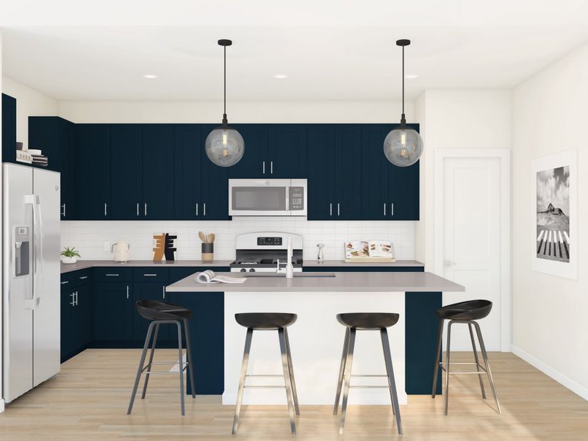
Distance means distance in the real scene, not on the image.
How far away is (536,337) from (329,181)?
8.86ft

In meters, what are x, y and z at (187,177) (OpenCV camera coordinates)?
(-1.23, -0.50, 6.19)

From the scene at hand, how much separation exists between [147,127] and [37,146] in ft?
3.83

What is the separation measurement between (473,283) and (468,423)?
7.67ft

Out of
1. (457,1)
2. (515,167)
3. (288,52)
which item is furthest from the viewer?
(515,167)

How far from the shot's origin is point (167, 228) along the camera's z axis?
6454 millimetres

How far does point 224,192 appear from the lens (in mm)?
6184

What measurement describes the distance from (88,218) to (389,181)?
3472 millimetres

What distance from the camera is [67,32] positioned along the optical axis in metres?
4.03

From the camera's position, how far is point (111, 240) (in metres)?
6.45

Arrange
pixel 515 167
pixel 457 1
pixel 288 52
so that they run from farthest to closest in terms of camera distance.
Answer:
1. pixel 515 167
2. pixel 288 52
3. pixel 457 1

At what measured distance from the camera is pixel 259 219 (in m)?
6.40

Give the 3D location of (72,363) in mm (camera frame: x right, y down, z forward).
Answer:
(-2162, 1395, 5266)

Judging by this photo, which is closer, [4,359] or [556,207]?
[4,359]

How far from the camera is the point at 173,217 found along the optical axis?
244 inches

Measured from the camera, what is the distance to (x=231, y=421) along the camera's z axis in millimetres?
3685

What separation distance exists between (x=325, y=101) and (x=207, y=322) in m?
3.22

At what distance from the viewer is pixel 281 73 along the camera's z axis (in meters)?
5.09

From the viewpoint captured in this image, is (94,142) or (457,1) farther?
(94,142)

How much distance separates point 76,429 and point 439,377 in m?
2.74

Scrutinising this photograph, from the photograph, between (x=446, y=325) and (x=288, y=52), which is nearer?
(x=288, y=52)

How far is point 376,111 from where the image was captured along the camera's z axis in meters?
6.31

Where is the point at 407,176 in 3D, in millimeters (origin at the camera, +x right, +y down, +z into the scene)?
(1302, -501, 6093)
